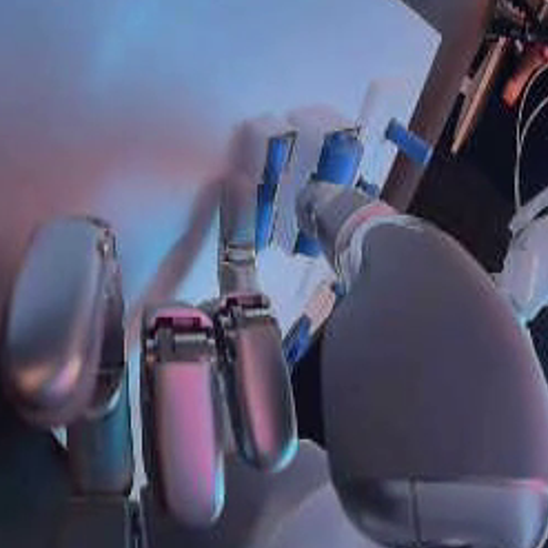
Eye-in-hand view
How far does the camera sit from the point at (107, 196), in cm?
about 8.8 cm

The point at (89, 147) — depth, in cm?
about 7.5 cm

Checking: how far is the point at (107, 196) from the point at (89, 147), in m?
about 0.016 m

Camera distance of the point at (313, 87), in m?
about 0.142 m

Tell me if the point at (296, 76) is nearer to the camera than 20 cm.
yes

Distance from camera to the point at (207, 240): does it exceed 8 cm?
yes

